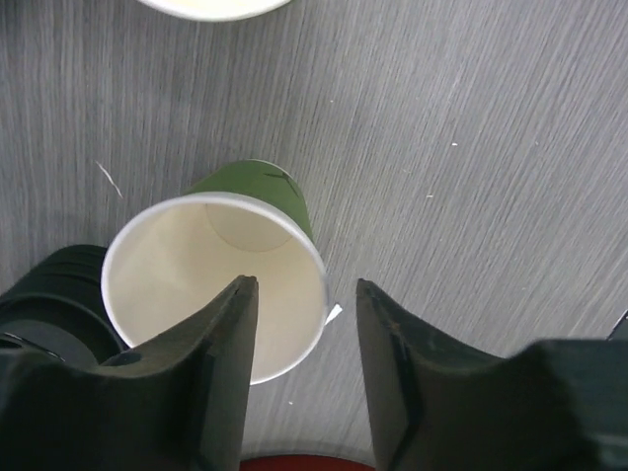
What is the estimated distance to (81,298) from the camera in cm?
21.9

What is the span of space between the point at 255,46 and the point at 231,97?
3.0 centimetres

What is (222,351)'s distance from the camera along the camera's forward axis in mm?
90

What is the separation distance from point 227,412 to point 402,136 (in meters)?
0.186

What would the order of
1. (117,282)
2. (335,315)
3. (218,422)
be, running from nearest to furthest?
(218,422) < (117,282) < (335,315)

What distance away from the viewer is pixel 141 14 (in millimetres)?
206

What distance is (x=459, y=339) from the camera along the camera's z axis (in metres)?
0.293

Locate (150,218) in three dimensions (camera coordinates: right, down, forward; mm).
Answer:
(-59, -6, 140)

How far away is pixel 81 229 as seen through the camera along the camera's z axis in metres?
0.258

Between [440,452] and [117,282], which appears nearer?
[440,452]

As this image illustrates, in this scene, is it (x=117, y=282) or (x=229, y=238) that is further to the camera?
(x=229, y=238)

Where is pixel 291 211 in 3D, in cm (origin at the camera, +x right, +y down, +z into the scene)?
(-0.9, -1.0, 16.5)

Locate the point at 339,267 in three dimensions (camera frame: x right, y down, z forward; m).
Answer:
(0.017, 0.022, 0.269)

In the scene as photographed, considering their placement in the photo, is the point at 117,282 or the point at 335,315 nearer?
the point at 117,282

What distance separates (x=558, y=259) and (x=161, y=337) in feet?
0.882

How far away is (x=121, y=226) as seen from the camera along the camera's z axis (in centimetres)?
25.7

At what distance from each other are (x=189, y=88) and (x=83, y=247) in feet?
0.427

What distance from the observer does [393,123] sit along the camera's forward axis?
22.8cm

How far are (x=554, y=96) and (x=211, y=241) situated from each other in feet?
0.720

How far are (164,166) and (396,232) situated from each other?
154 millimetres

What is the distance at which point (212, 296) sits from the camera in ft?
0.670

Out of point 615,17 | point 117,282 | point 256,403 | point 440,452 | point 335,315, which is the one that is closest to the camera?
point 440,452

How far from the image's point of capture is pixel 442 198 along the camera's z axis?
247 mm
